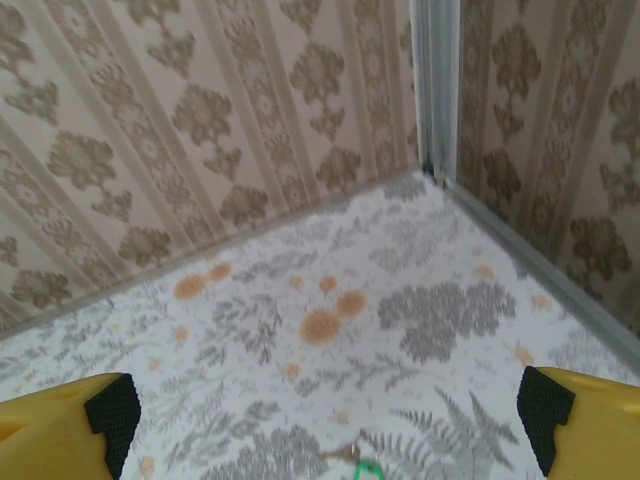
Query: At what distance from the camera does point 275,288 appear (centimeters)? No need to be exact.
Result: 45 cm.
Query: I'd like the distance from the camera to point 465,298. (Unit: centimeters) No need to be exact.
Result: It's about 39 cm away.
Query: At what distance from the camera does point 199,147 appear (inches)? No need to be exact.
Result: 18 in or so.
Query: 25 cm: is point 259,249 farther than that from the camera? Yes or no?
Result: Yes.
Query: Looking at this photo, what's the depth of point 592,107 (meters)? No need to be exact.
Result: 0.32 m from the camera.
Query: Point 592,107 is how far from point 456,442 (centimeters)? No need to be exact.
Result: Estimated: 29 cm.
